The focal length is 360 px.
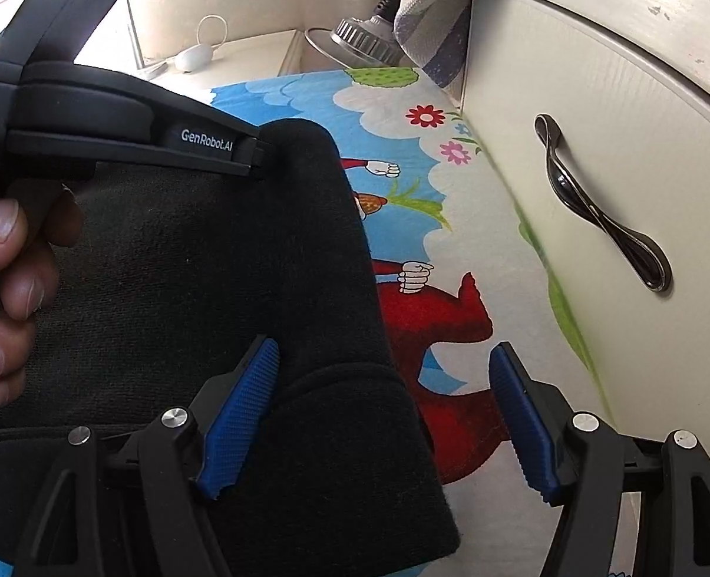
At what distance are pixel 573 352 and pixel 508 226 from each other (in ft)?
0.304

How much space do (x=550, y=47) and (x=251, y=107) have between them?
0.941 feet

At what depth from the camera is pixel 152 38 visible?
58.2 centimetres

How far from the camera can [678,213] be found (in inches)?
3.60

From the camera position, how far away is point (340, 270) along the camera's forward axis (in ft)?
0.438

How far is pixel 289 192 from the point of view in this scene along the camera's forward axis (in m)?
0.152

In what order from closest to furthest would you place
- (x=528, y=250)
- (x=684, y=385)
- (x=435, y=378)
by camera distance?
(x=684, y=385), (x=435, y=378), (x=528, y=250)

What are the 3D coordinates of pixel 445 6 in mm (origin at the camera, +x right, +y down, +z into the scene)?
(71, -237, 232)

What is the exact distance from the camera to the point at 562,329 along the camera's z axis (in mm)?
171

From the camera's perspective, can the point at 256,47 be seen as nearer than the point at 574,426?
No

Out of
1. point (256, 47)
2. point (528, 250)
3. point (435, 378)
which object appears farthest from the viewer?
point (256, 47)

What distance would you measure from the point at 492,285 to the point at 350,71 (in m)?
0.321

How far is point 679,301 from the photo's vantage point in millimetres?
97

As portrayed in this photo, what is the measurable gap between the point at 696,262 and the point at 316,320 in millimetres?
139

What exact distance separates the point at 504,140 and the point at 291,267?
7.66 inches

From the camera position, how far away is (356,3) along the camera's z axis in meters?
0.592

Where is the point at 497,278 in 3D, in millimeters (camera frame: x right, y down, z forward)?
(79, -5, 192)

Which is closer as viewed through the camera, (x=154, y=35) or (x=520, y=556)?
(x=520, y=556)

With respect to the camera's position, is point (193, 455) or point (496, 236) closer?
point (193, 455)

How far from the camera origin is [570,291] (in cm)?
17.8

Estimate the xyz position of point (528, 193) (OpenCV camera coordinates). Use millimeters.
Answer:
(113, -62, 213)

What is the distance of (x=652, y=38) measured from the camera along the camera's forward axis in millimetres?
74

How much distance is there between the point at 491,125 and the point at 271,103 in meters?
0.220
